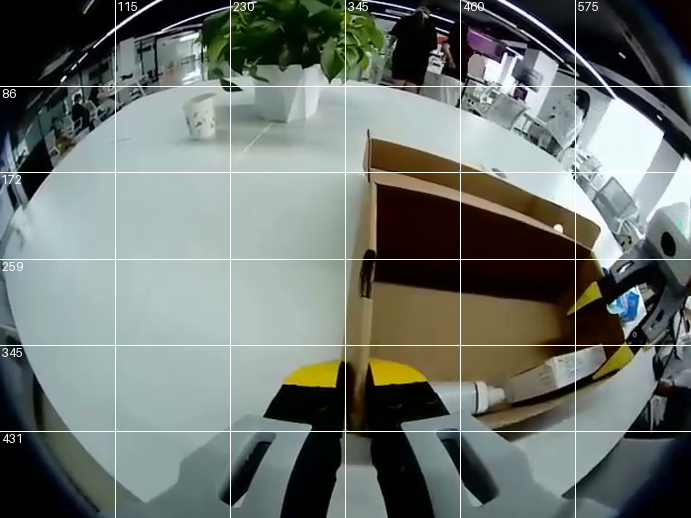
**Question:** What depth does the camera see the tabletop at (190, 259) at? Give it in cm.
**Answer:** 20.7

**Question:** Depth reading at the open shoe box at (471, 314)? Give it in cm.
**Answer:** 20.4

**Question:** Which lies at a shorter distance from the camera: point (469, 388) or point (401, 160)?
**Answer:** point (469, 388)

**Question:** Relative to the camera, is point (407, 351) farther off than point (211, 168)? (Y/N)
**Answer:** N

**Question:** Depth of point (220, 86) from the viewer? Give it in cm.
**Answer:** 65.9

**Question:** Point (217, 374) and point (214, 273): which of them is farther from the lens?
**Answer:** point (214, 273)

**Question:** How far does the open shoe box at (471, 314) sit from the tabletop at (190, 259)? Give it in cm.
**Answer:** 28.8

